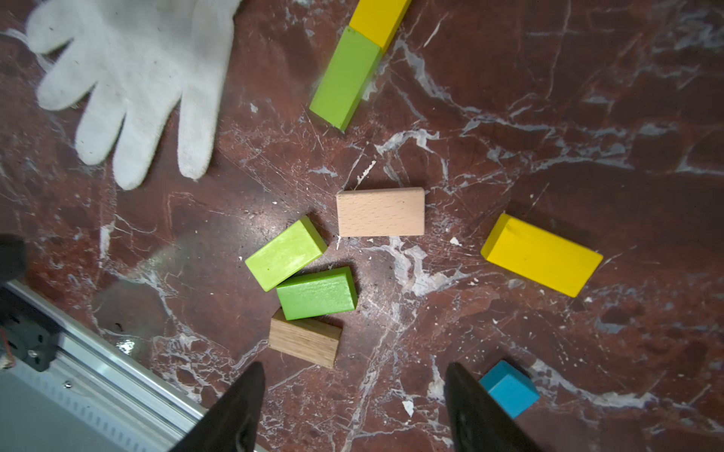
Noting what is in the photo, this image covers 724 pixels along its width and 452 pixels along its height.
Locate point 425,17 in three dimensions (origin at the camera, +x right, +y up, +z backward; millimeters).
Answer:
(43, 118, -153)

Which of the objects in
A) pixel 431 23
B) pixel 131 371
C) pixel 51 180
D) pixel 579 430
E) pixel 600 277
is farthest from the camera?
pixel 131 371

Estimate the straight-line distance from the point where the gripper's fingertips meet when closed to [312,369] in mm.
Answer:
165

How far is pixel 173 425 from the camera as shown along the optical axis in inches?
11.49

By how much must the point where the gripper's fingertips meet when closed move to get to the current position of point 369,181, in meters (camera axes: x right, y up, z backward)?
(0.011, 0.081, -0.089)

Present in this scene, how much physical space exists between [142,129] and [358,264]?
0.642 ft

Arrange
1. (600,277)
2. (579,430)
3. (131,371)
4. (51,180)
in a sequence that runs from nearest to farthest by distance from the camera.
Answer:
(600,277), (579,430), (51,180), (131,371)

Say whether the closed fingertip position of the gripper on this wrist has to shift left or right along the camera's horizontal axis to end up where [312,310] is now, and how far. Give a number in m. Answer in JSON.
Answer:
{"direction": "left", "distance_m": 0.034}

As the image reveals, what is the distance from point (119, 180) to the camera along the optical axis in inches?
8.48

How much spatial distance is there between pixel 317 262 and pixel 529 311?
16.4 centimetres

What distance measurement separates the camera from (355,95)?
15.9 centimetres

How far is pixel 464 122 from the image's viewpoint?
0.537ft

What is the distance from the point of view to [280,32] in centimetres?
16.9

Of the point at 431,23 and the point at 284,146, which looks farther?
the point at 284,146

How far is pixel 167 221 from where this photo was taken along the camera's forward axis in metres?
0.22

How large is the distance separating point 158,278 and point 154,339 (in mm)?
71

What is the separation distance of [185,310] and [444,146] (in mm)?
267

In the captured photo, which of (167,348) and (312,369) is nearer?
(312,369)

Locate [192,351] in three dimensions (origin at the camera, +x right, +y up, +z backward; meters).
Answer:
(-0.164, -0.119, -0.259)

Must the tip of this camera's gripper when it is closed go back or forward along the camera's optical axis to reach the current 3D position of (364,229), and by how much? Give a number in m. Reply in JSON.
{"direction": "forward", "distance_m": 0.083}

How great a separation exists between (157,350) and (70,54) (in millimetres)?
255

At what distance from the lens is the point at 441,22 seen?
152 mm

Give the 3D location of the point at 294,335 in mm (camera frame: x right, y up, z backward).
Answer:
(-49, -84, -212)

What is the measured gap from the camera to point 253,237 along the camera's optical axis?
0.697ft

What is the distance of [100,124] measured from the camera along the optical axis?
20.4 centimetres

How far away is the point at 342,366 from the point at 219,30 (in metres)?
0.26

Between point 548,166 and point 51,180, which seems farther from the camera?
point 51,180
